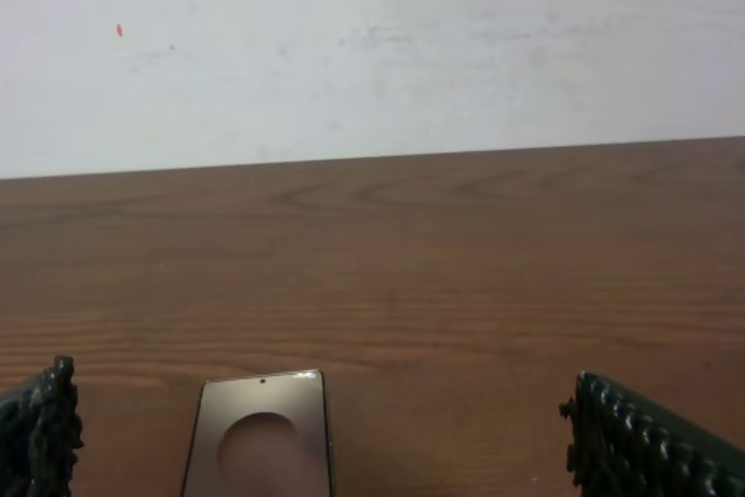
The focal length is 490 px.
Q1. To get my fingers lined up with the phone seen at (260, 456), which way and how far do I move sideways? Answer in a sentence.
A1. The left/right gap between the gripper fingers and the phone seen at (260, 456) measures 41 mm to the left.

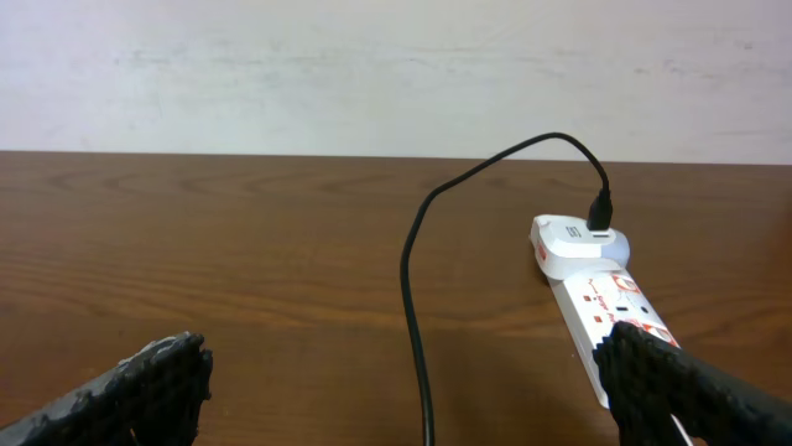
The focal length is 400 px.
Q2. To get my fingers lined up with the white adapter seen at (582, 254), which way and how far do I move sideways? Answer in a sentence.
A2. The left/right gap between the gripper fingers and the white adapter seen at (582, 254) measures 155 mm to the right.

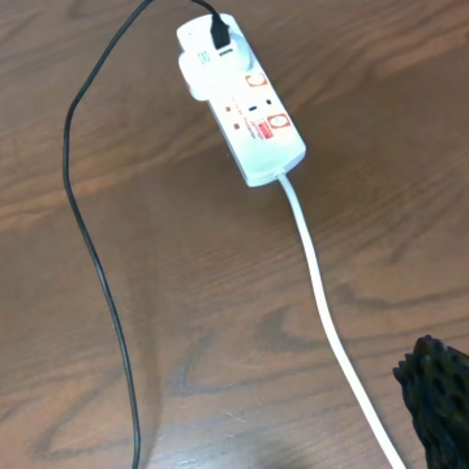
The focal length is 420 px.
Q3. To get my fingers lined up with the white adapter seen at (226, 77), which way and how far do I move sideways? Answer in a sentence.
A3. The left/right gap between the gripper fingers and the white adapter seen at (226, 77) measures 43 mm to the right.

